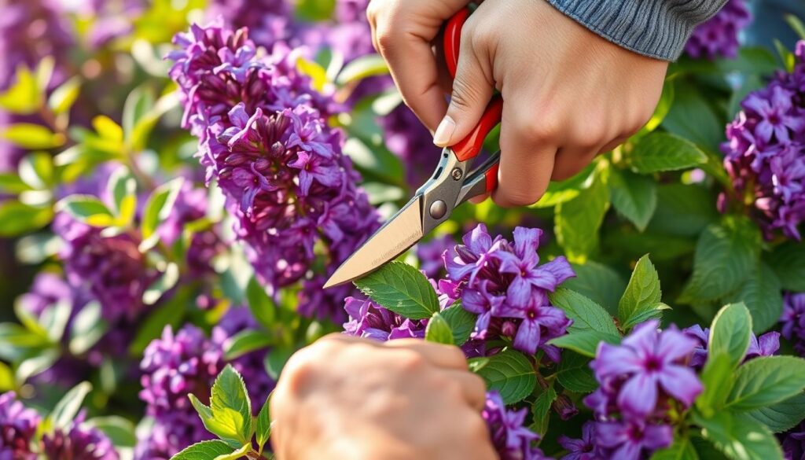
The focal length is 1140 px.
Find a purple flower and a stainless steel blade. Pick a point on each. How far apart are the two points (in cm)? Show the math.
Purple flower: at (273, 160), depth ≈ 54.7 cm
Stainless steel blade: at (383, 244), depth ≈ 53.7 cm
Offset across the image ≈ 6.7 cm
Depth offset = 54.7 − 53.7 = 1.0 cm
Straight-line distance = √(offset across the image² + depth offset²) = √(6.7² + 1.0²) = 6.8 cm
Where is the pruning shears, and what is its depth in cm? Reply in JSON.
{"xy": [438, 187], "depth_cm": 54.9}
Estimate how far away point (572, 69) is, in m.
0.51
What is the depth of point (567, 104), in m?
0.51
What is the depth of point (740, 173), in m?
0.61
